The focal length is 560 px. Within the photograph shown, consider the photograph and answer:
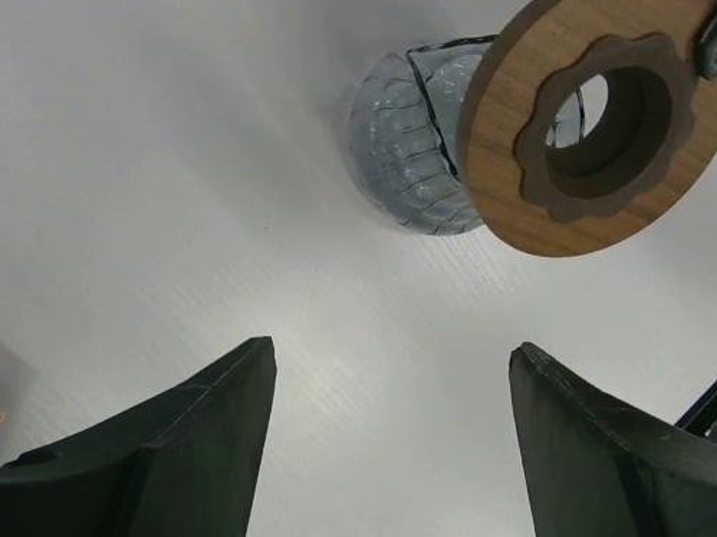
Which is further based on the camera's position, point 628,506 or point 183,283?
point 183,283

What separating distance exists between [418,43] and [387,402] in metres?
0.217

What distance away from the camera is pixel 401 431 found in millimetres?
354

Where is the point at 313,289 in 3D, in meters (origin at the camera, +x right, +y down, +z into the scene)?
(-0.026, 0.012, 0.329)

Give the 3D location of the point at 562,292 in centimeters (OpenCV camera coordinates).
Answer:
(14.0, 1.6, 37.7)

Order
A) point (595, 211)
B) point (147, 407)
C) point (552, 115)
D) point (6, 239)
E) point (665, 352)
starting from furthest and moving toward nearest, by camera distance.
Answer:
1. point (665, 352)
2. point (6, 239)
3. point (595, 211)
4. point (552, 115)
5. point (147, 407)

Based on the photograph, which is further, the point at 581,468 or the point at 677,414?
the point at 677,414

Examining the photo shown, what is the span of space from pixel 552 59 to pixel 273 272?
0.199 meters

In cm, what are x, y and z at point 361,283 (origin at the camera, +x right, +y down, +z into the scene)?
(0.2, 0.9, 33.6)

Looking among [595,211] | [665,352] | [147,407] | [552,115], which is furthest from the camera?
[665,352]

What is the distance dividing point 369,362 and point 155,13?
0.223m

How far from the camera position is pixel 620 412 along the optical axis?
0.092 m

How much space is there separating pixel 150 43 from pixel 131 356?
16.3 cm

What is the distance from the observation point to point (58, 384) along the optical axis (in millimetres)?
297

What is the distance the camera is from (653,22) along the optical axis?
0.543 feet

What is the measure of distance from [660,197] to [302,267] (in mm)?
190

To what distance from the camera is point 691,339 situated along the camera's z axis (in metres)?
0.414

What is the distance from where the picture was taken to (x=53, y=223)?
28.8 cm

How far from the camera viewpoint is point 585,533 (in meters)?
0.088

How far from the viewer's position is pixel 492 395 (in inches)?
14.57

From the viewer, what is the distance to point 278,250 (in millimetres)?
321

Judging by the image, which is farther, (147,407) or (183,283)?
(183,283)

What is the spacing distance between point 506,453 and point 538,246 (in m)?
0.223
